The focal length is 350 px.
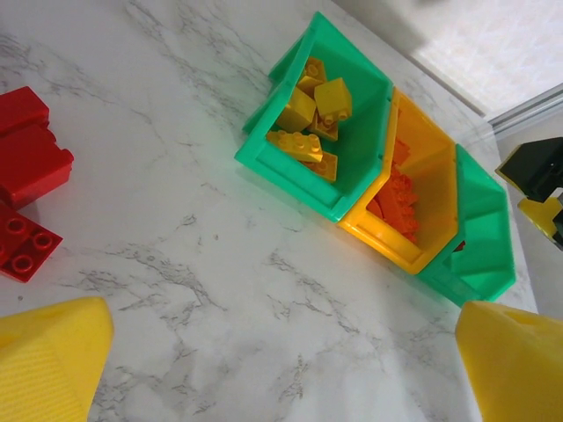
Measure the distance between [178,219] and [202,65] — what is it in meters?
0.168

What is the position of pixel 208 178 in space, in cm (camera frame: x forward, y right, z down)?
(30.7, -6.4, -2.8)

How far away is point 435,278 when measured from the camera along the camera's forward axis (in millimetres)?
389

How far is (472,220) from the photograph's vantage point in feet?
1.618

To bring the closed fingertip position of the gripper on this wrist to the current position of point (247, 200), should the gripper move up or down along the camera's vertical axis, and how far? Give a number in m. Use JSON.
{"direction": "up", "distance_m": 0.038}

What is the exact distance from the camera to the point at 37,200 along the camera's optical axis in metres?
0.226

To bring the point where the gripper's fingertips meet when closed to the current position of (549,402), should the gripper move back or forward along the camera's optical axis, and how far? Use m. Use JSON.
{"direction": "back", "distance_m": 0.028}

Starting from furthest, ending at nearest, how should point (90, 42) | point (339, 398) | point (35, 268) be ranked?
point (339, 398), point (90, 42), point (35, 268)

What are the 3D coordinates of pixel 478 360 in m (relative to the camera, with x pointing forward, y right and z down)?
(0.088, 0.051, 0.039)

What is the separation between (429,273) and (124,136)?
33.8cm

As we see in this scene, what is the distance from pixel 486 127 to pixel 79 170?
2.631 ft

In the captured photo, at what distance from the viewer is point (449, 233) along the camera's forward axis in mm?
368

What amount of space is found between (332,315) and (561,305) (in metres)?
0.534

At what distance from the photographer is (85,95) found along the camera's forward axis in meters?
0.268

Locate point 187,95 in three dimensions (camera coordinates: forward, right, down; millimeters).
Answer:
(324, -87, -108)

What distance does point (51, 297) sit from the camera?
0.701 feet

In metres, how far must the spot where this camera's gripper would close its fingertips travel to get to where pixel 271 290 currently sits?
0.215

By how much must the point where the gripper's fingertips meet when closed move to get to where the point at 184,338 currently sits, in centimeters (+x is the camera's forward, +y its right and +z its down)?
(15.6, -7.1, 6.5)

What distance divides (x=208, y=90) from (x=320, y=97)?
0.118 m

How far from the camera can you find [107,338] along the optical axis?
93mm

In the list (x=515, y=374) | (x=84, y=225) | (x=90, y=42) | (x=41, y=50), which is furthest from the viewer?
(x=90, y=42)

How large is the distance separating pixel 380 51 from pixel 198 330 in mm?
533

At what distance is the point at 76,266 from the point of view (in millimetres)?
227

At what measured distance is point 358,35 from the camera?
55.3 cm

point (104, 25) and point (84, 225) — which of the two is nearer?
point (84, 225)

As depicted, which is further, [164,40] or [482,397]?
[164,40]

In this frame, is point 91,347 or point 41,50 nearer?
point 91,347
